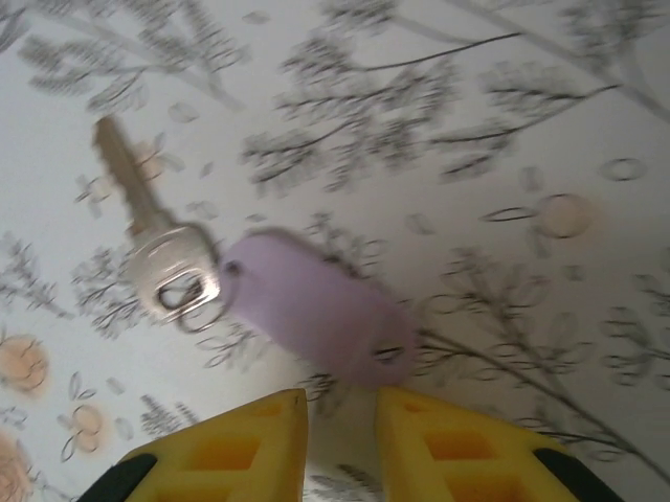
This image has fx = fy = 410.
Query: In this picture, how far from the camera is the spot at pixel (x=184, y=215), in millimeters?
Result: It's about 99 millimeters away.
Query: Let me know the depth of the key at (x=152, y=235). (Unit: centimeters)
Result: Estimated at 10.2 centimeters.
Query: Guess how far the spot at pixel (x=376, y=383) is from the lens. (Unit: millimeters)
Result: Close to 94 millimeters.
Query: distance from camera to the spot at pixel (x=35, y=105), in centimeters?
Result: Depth: 10.5 centimeters.
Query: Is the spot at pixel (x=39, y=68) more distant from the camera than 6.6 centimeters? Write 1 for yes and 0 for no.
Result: 1
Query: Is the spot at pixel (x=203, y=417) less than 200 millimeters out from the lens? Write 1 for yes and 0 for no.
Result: 1
